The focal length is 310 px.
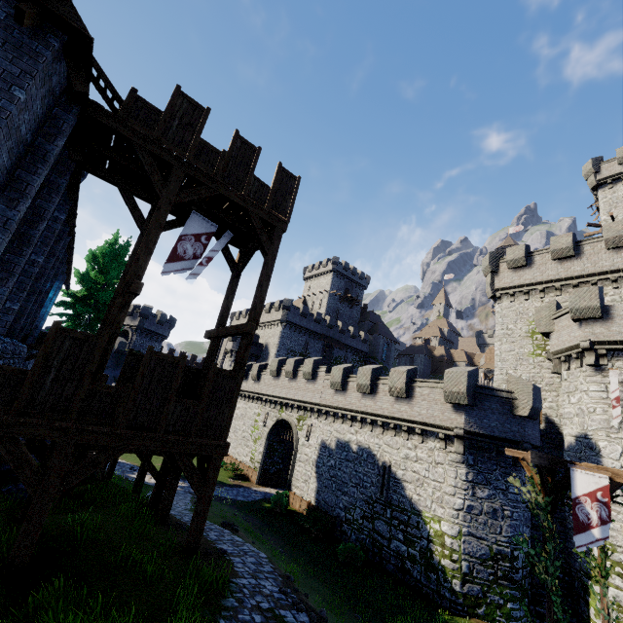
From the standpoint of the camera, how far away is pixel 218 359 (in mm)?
53875

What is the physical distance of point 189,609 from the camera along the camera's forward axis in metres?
6.18

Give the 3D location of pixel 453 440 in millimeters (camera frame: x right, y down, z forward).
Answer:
(8071, 7350, 17750)

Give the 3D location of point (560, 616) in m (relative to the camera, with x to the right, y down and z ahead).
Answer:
(6.79, 8.33, 8.50)

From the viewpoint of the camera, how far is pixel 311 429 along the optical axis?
2692 centimetres

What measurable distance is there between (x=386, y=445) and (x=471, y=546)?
662 centimetres

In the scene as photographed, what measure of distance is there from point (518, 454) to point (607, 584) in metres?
7.28

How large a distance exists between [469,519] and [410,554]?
4056 mm

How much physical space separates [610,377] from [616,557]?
8312 millimetres

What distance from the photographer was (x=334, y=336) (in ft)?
181

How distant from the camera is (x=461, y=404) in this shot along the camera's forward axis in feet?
57.0

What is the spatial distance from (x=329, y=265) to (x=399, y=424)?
49075 millimetres

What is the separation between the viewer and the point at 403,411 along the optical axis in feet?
66.4

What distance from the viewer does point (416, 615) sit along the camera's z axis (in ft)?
46.2

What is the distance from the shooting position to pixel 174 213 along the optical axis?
12.4m

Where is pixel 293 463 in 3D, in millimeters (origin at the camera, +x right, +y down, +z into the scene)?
(-1564, 13228, 27047)

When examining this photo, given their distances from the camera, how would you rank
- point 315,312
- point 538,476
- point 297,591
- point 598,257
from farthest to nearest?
point 315,312
point 598,257
point 538,476
point 297,591

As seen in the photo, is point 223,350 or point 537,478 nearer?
point 537,478

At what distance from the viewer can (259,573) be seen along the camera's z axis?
8.93 meters

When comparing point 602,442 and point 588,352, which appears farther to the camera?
point 588,352

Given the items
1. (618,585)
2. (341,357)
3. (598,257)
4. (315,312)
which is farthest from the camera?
(341,357)

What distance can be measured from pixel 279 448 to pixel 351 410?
12550 mm

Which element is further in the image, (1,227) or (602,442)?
(602,442)
